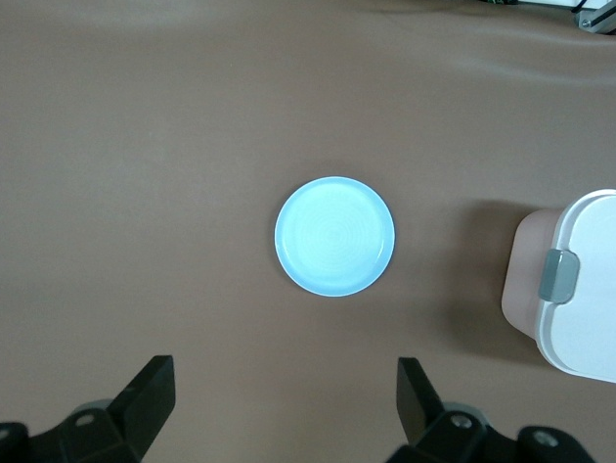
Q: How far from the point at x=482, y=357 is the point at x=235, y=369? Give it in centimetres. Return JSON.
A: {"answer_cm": 40.7}
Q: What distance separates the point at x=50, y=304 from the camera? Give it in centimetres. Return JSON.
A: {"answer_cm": 59.4}
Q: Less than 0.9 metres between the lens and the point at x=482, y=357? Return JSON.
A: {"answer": true}
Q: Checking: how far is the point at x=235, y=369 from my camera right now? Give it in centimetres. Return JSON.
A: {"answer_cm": 60.8}
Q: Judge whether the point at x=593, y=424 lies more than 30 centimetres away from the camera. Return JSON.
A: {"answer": true}
